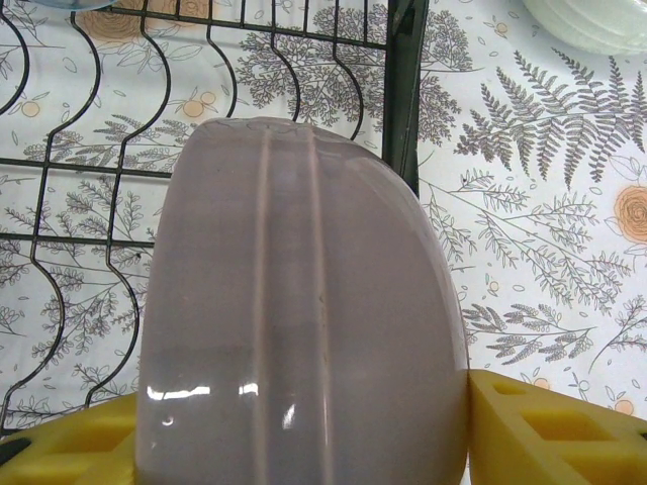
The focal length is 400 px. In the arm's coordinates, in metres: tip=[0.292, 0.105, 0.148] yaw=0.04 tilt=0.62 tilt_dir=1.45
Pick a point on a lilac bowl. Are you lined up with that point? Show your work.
Lilac bowl: at (303, 303)
Where the gripper would land if lowered straight down: (331, 392)
Error right in the picture ≈ -0.008 m
Error up in the picture ≈ 0.020 m
Picture right, in the arm's axes = (cos(yaw), sin(yaw)) = (cos(0.04), sin(0.04)) = (0.999, 0.040)
Picture up, in the arm's axes = (-sin(yaw), cos(yaw)) = (-0.040, 0.999)
Move = error right × picture right + error up × picture up = -0.008 × (0.999, 0.040) + 0.020 × (-0.040, 0.999) = (-0.009, 0.020) m
New position = tip + move = (0.292, 0.105) + (-0.009, 0.020) = (0.283, 0.125) m
Length of the move = √((-0.009)² + 0.020²) = 0.022 m
Lined up (within 0.02 m)? 0.022 ≥ 0.02, so no
